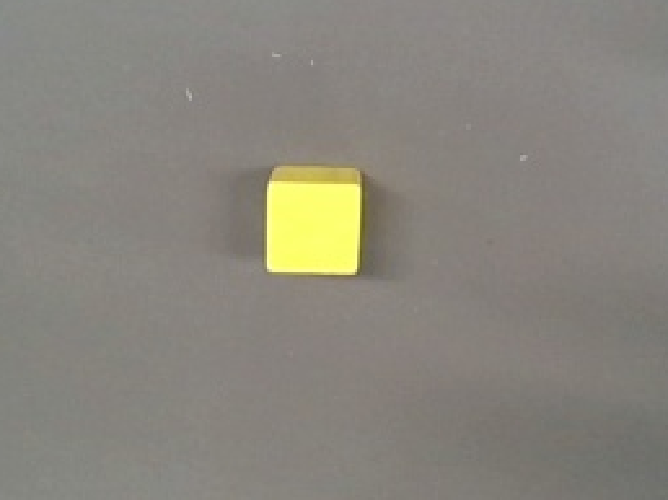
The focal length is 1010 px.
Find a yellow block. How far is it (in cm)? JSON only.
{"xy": [311, 198], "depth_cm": 52.9}
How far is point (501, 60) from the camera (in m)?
0.563
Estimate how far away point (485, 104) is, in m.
0.568
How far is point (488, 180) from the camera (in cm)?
57.6
